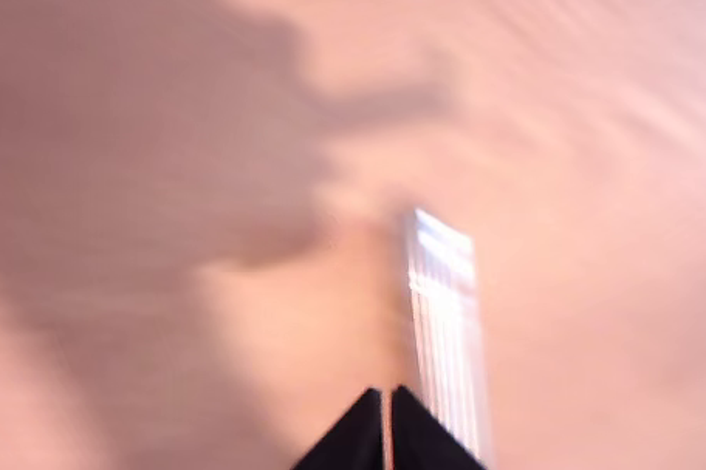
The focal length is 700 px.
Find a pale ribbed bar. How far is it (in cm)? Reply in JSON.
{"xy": [445, 334], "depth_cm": 24.7}
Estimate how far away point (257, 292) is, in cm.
23.1
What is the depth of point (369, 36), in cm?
22.6
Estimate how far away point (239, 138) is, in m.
0.222
